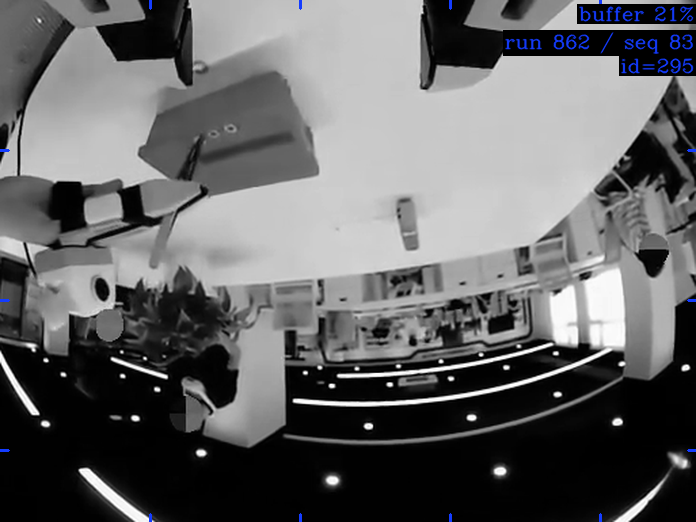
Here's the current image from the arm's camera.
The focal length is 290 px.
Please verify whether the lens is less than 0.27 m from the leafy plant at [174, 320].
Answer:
No.
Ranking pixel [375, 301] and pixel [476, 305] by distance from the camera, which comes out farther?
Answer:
pixel [476, 305]
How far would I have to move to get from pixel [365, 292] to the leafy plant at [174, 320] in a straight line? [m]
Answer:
2.45
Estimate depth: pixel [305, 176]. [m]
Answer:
0.30
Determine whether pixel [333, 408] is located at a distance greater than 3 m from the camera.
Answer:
Yes.
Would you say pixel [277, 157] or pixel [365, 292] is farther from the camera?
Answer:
pixel [365, 292]
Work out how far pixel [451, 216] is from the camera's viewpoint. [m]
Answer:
0.61
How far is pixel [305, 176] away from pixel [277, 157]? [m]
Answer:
0.04
